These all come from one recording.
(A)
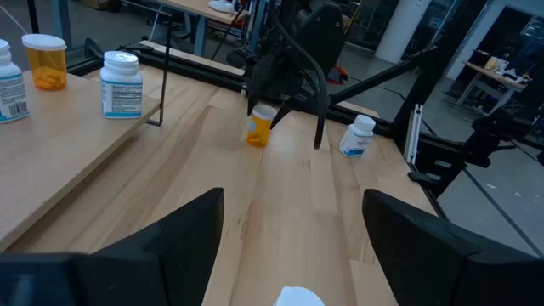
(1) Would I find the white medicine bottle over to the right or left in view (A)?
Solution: Left.
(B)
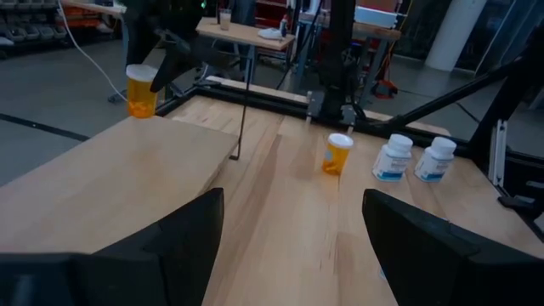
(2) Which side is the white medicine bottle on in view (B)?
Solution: Right.
